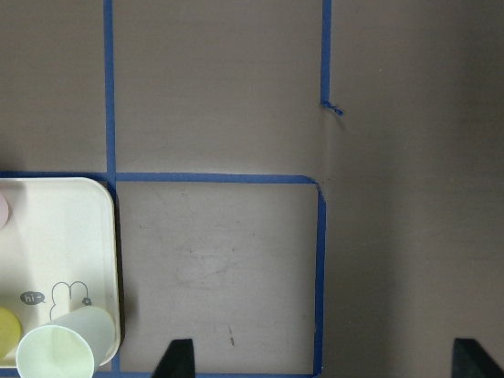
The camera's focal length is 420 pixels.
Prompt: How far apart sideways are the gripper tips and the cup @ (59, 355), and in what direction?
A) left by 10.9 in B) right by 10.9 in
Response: A

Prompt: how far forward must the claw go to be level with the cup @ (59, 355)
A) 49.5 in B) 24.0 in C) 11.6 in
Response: C

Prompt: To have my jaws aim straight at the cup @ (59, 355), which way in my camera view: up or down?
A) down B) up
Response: A

